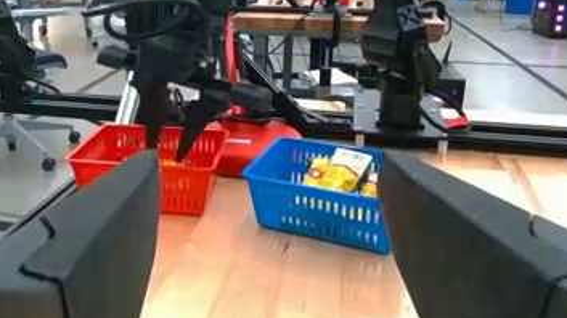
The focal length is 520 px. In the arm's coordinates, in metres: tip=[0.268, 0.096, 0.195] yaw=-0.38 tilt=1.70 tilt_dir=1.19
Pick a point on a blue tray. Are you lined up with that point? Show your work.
Blue tray: at (331, 216)
Going straight down, the gripper lands: below the image
Gap right in the image ≈ 0.082 m
Gap up in the image ≈ 0.323 m
Image right, in the arm's axes = (cos(yaw), sin(yaw)) = (cos(-0.38), sin(-0.38)) = (0.929, -0.371)
Image up, in the arm's axes = (-sin(yaw), cos(yaw)) = (0.371, 0.929)
Move = gap right × image right + gap up × image up = 0.082 × (0.929, -0.371) + 0.323 × (0.371, 0.929) = (0.196, 0.270) m
New position = tip + move = (0.268, 0.096) + (0.196, 0.270) = (0.464, 0.366) m
Distance to move = √(0.196² + 0.270²) = 0.334 m
Lined up (within 0.02 m)? 0.334 ≥ 0.02, so no
